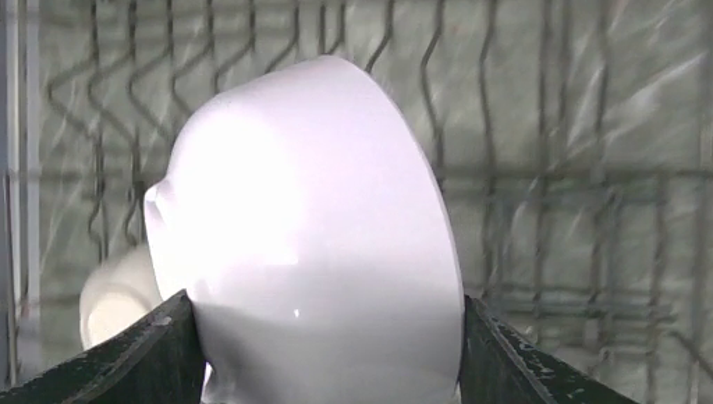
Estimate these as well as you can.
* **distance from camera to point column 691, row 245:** 314 mm
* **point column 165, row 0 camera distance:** 392 mm
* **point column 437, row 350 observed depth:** 129 mm
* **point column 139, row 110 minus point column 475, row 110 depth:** 61 mm
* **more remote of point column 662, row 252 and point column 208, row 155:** Point column 662, row 252
